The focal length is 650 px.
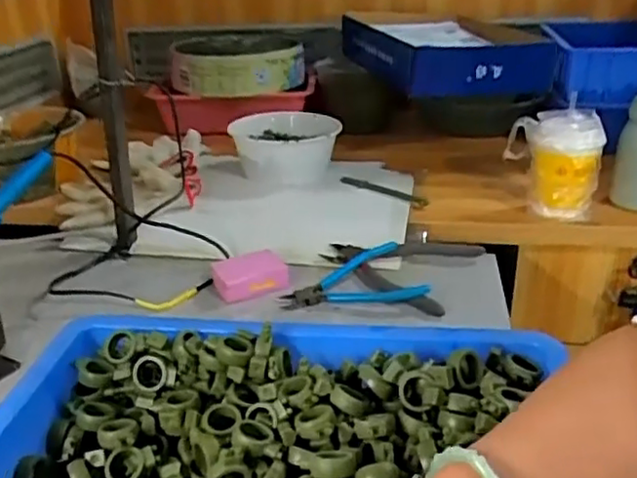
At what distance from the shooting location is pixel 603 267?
838 millimetres

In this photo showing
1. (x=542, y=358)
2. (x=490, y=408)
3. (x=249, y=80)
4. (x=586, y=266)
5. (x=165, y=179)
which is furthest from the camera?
(x=249, y=80)

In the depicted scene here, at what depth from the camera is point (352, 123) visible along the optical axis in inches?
52.55

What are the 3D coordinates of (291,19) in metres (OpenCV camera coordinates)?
(-0.065, -0.522, 1.532)

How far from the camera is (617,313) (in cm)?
86.4

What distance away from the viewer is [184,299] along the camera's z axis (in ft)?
2.28

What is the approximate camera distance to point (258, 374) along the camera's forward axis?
0.45 m

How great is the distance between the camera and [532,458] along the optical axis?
285 millimetres

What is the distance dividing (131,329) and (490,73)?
71.6 centimetres

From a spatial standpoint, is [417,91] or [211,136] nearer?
[417,91]

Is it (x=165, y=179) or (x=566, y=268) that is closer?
(x=566, y=268)

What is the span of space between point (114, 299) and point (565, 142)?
0.55m

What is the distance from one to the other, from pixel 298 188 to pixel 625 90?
1.757 feet

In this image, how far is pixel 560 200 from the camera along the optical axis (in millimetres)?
795

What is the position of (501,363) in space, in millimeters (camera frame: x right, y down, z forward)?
(128, 87, 455)

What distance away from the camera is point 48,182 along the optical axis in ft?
3.16

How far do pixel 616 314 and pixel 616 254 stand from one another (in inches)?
3.65

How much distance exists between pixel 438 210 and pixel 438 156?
0.23 metres

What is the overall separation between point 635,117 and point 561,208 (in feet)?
0.47

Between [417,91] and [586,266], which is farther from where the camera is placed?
[417,91]

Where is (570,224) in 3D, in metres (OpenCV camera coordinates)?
(0.316, -0.018, 0.822)

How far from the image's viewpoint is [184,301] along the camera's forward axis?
0.69 m

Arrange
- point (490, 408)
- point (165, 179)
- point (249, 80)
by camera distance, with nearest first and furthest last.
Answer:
point (490, 408), point (165, 179), point (249, 80)
